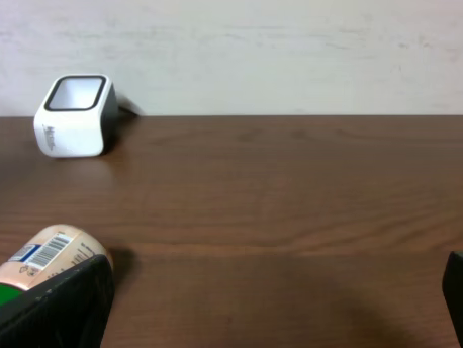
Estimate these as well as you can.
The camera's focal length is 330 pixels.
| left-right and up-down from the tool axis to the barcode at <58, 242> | Left 16 centimetres; down 8 centimetres. |
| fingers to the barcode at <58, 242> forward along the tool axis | 12 centimetres. |
